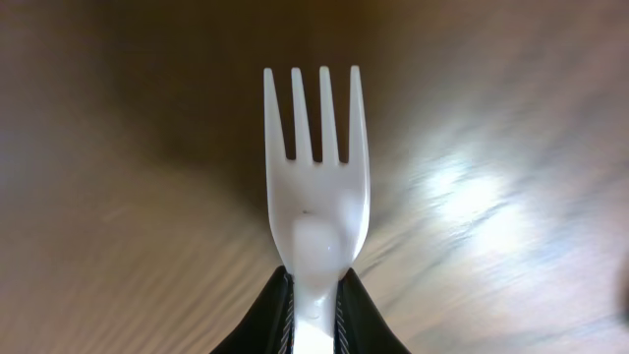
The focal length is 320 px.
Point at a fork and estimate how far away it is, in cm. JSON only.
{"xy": [317, 191], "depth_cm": 8.4}
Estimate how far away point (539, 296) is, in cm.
9.9
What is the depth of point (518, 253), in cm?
9.1
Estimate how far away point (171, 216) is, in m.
0.097
